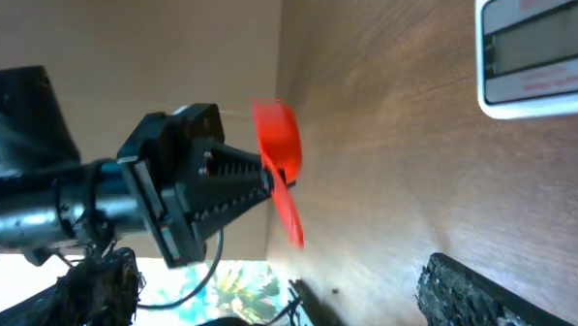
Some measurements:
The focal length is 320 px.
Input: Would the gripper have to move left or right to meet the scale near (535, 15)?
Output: right
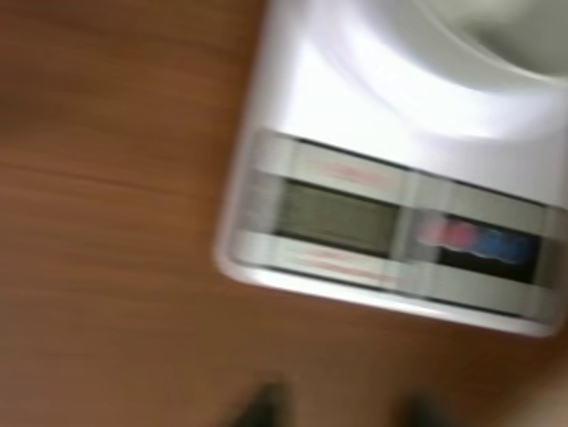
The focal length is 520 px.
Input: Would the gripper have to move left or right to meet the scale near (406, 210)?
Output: right
